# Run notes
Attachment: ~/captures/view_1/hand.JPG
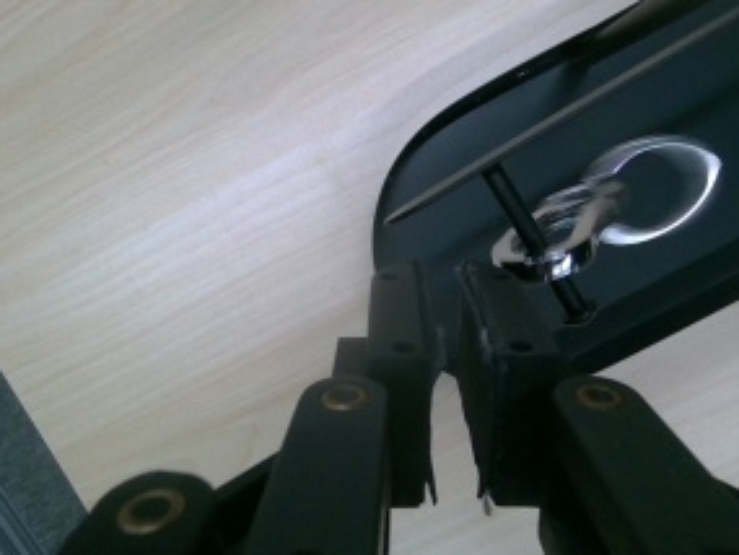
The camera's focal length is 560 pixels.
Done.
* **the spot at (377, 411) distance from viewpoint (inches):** 2.7
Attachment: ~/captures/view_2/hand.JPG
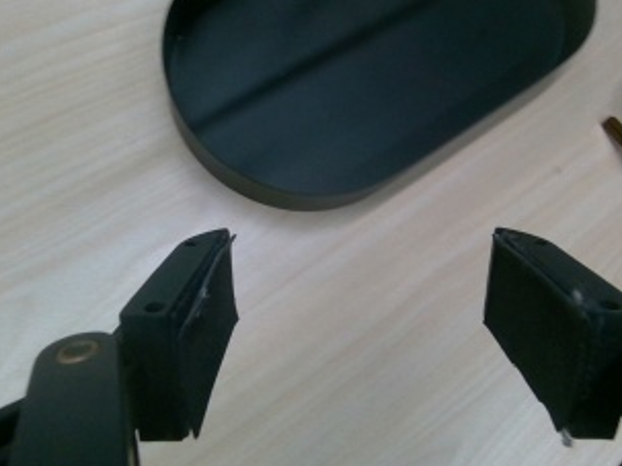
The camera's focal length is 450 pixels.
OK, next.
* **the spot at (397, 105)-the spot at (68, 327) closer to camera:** spot at (68, 327)
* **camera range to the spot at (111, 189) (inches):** 8.9
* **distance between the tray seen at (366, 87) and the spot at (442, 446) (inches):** 8.1
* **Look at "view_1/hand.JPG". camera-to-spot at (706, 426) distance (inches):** 12.2
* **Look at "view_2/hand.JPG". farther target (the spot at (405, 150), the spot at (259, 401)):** spot at (405, 150)
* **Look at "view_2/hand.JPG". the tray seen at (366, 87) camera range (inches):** 10.6
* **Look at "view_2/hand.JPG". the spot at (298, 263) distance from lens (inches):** 9.3
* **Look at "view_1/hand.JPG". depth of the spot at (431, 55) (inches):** 11.5
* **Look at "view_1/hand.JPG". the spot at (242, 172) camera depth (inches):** 12.0
